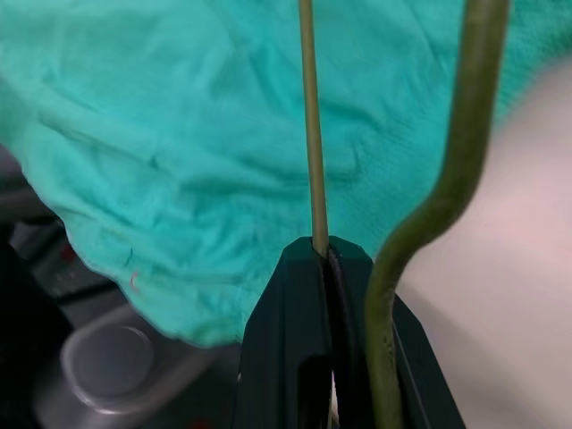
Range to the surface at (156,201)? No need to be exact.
Close to 16 centimetres.
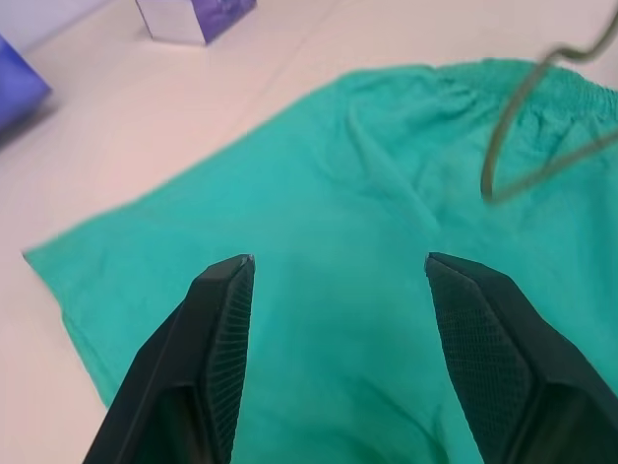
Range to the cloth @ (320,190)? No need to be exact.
Close to 25 centimetres.
